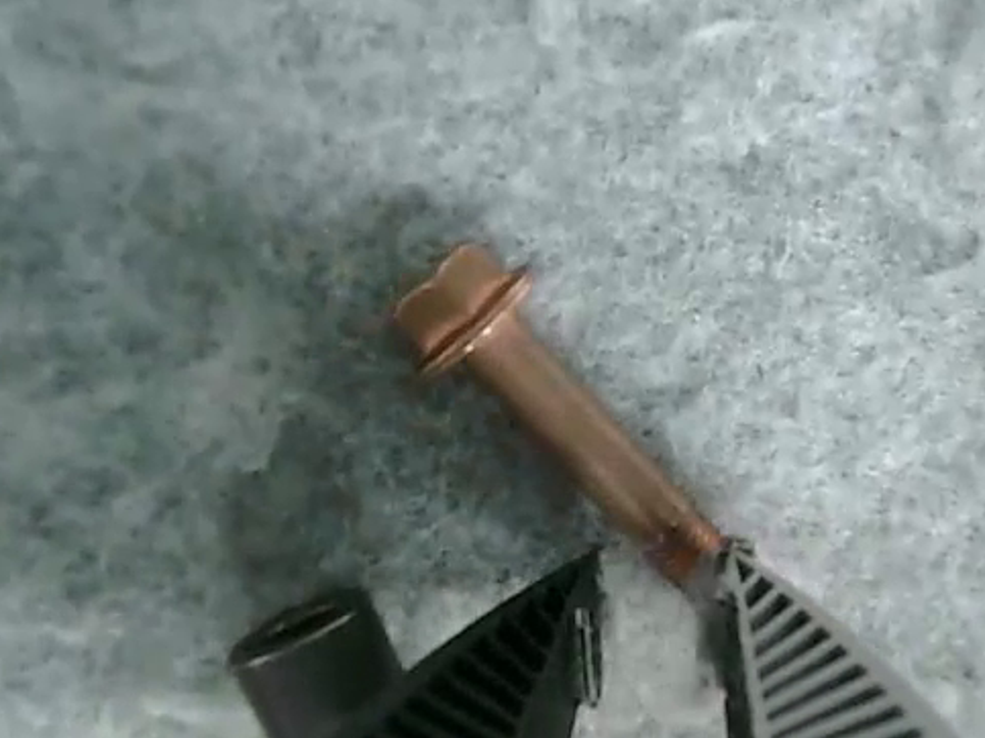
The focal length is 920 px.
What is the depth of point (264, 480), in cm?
12.7
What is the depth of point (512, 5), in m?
0.133
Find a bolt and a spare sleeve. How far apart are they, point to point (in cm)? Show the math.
Bolt: at (559, 423), depth ≈ 13.0 cm
Spare sleeve: at (315, 667), depth ≈ 11.9 cm
Difference across the image ≈ 4.4 cm
Depth difference = 13.0 - 11.9 = 1.1 cm
Distance = √(difference across the image² + depth difference²) = √(4.4² + 1.1²) = 4.5 cm
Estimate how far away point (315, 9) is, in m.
0.126
